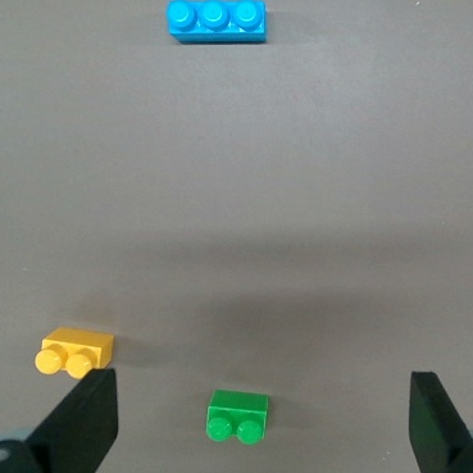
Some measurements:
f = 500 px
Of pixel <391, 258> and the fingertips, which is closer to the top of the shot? Pixel <391, 258>.
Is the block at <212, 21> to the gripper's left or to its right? Left.
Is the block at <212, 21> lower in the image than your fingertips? No.
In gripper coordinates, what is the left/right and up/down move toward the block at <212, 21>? Left: 7.1 centimeters; up: 19.8 centimeters.
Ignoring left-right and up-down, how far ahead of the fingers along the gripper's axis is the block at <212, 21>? About 32.4 centimeters.
